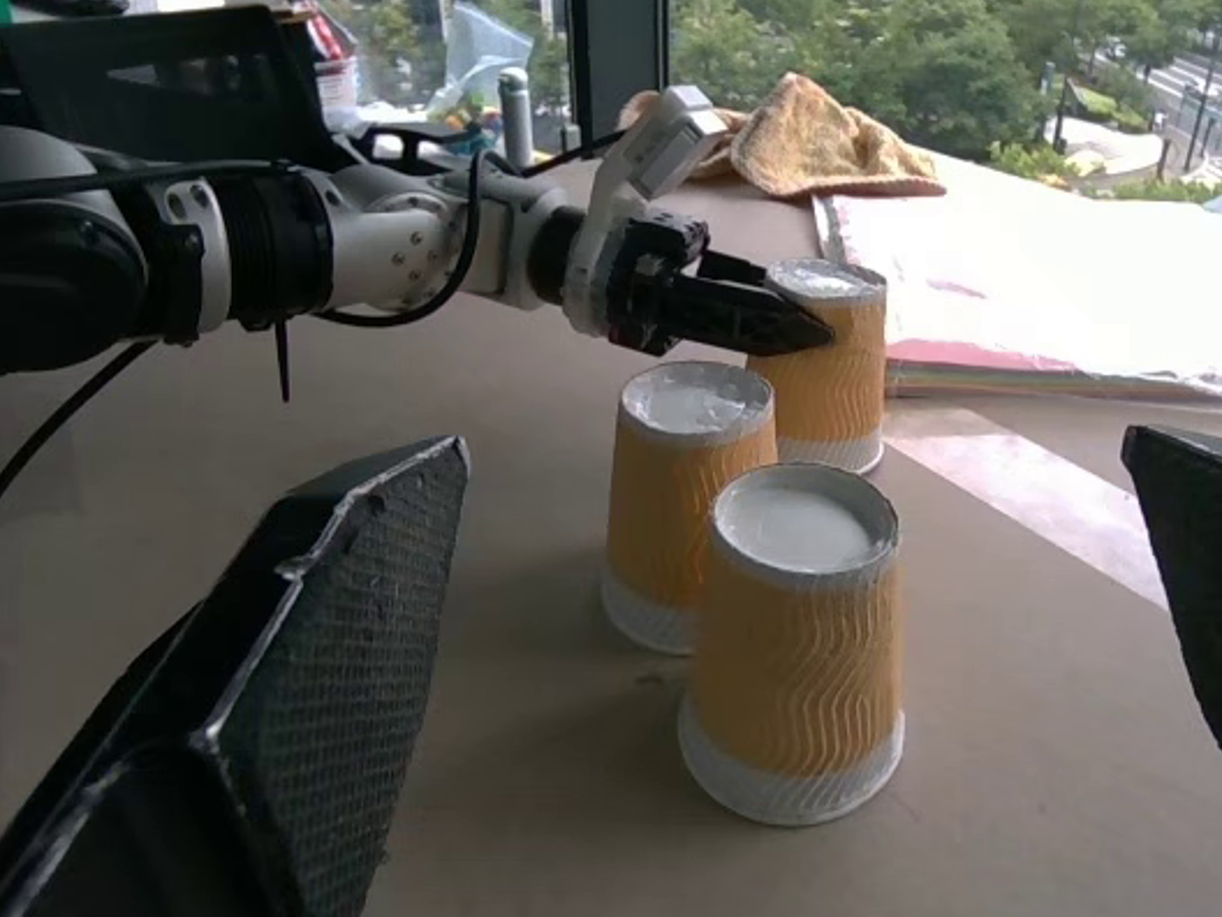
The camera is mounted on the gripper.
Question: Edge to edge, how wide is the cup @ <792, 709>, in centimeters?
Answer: 5.9 centimeters

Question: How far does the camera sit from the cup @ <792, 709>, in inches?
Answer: 9.9 inches

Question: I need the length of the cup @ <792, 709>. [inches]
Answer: 4.0 inches

